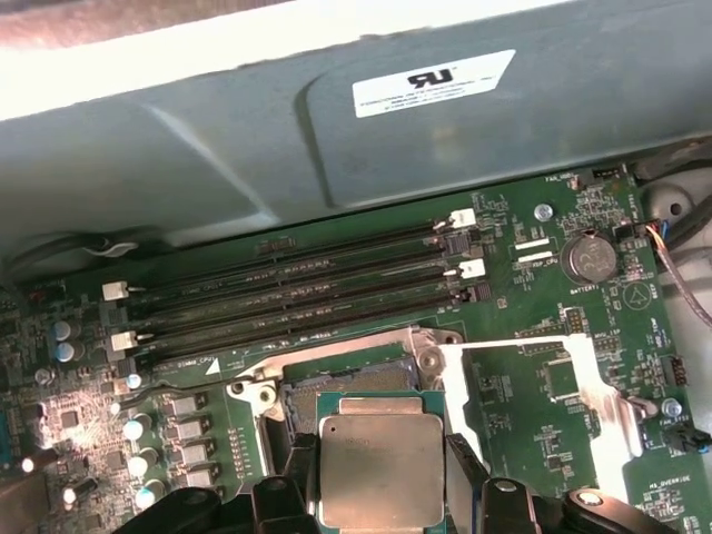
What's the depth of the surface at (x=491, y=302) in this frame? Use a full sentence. The camera is separated from the surface at (x=491, y=302) by 19.1 cm.
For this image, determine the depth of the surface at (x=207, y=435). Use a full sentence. Looking through the camera, the surface at (x=207, y=435) is about 18.8 cm away.
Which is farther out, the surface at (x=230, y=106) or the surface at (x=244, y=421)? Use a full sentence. When the surface at (x=230, y=106) and the surface at (x=244, y=421) are compared by camera distance, the farther is the surface at (x=244, y=421).
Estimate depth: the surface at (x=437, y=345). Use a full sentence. The distance between the camera and the surface at (x=437, y=345) comes out to 17.9 cm.
